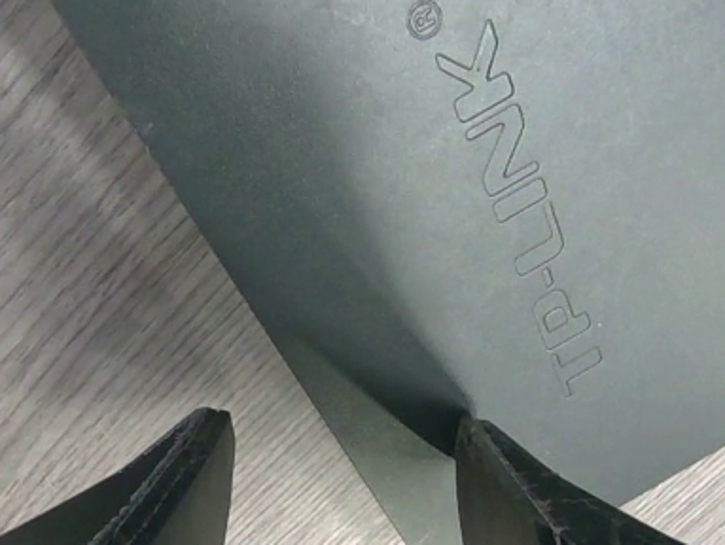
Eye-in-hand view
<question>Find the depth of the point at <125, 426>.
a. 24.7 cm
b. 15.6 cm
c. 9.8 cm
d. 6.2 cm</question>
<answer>b</answer>
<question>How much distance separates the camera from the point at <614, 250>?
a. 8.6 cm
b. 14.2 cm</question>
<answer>b</answer>
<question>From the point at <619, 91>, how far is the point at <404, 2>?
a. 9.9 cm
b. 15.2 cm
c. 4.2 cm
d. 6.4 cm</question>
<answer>c</answer>
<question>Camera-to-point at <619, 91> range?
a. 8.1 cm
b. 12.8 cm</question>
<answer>b</answer>
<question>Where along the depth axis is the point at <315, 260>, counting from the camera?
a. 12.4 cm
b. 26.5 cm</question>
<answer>a</answer>
